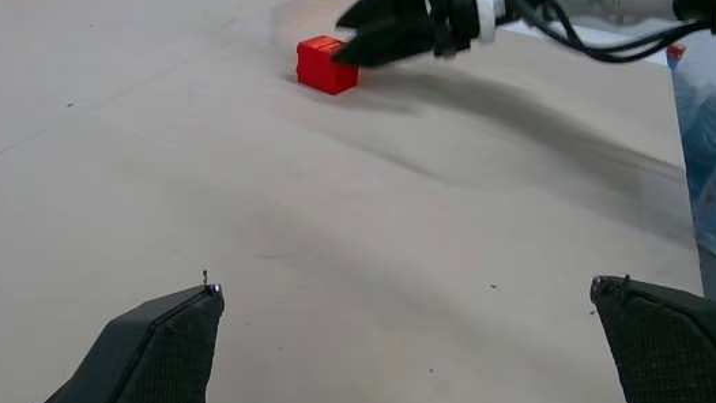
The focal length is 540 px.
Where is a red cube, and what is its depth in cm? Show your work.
Pixel: (330, 76)
Edges: (327, 37), (327, 93)
Size in the image = 93 - 37 = 56 px
Physical size ~ 4.3 cm
Depth = focal length * physical size / size in the image = 540 * 4.3 / 56 = 41.5 cm
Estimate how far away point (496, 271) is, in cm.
27.0
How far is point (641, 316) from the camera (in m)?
0.087
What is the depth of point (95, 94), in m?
0.380
